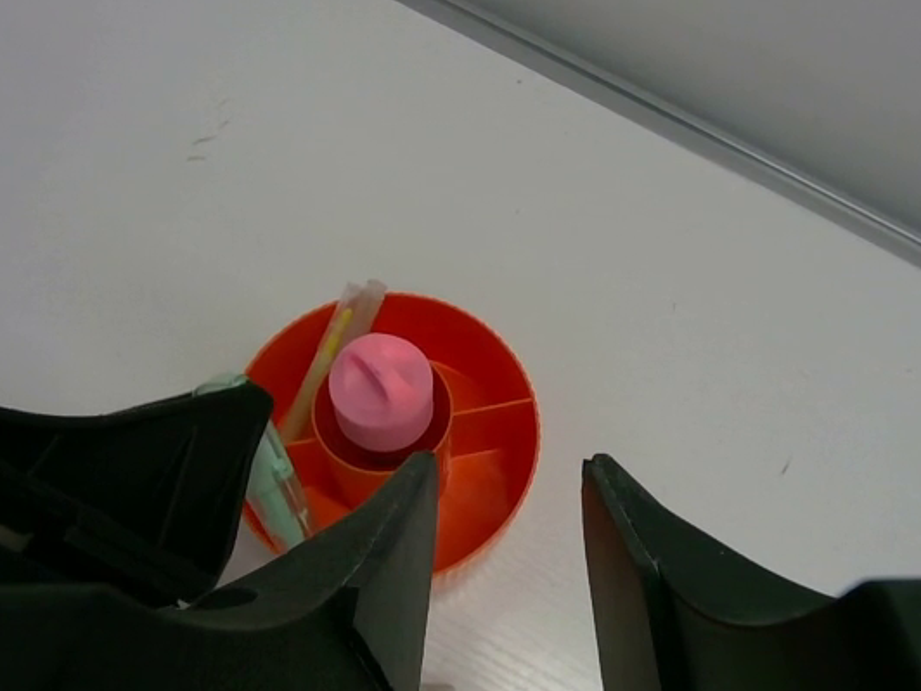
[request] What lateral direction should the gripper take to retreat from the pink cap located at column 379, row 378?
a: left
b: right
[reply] b
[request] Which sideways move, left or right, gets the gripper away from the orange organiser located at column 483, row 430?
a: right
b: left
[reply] a
